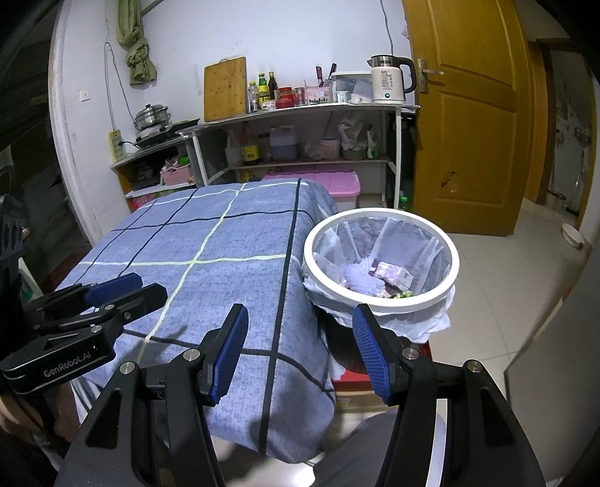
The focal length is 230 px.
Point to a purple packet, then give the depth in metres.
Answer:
(392, 274), 0.374 metres

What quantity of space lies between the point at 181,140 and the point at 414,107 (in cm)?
113.3

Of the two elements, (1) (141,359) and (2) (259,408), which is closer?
(2) (259,408)

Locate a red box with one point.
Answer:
(352,383)

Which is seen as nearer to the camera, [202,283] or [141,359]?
[141,359]

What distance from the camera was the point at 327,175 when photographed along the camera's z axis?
1212mm

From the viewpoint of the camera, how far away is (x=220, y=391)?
0.068 meters

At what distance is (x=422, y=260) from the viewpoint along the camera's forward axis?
1.244ft

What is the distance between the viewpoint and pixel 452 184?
1024mm

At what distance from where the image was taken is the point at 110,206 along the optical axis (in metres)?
1.155

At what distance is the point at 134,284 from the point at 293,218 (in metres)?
0.311

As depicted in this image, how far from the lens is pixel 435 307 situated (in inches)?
10.82

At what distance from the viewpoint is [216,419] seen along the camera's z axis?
0.517ft

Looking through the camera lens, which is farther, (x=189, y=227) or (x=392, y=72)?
(x=392, y=72)

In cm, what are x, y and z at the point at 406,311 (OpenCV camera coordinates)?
(12.4, 6.9, 24.0)

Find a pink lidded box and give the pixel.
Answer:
(326, 183)

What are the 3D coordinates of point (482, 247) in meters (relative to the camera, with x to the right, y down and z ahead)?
(1.096, -0.026, 1.052)

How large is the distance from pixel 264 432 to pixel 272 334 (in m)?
0.105

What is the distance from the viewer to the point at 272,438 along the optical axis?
0.493 feet

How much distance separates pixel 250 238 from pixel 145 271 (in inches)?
8.11
